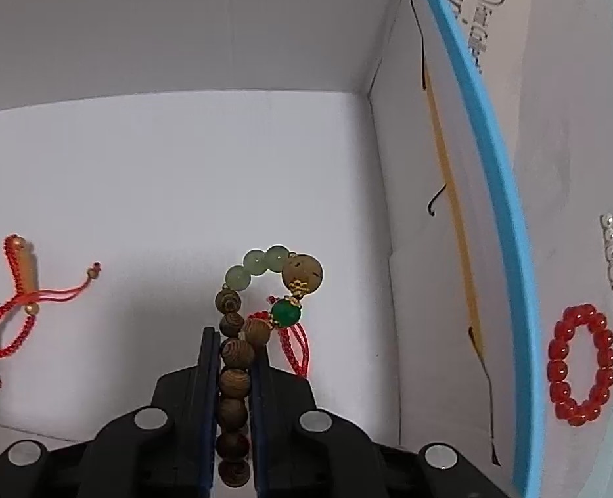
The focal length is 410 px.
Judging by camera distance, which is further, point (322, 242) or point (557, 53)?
point (557, 53)

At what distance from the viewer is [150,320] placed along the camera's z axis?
202 mm

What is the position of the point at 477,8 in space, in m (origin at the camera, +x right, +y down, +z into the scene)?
(0.177, -0.228, 0.320)

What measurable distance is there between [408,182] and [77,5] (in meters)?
0.20

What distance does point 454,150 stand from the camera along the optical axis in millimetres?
145

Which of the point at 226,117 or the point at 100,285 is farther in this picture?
the point at 226,117

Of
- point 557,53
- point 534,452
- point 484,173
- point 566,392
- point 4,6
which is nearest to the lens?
point 534,452

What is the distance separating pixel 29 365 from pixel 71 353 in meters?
0.03

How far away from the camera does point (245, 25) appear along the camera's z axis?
19.8cm

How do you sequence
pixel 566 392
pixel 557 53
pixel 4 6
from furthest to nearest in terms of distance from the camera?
pixel 557 53 → pixel 566 392 → pixel 4 6

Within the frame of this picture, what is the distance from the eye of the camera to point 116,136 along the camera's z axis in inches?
9.09

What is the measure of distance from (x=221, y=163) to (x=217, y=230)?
0.139 ft

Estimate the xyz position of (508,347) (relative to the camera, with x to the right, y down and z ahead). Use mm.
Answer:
(63, 30, 111)

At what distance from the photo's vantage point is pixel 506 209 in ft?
0.38

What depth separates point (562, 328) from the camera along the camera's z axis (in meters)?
0.23

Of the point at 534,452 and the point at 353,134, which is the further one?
the point at 353,134

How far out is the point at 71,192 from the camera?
21.6cm

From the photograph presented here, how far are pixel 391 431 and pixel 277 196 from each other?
0.15 m

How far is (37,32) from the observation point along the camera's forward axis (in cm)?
17.2

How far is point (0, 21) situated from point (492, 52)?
0.37 metres

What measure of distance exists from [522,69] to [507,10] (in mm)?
92

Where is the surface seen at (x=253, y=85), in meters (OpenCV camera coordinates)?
(-0.032, -0.106, 0.248)

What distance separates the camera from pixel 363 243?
0.23 meters
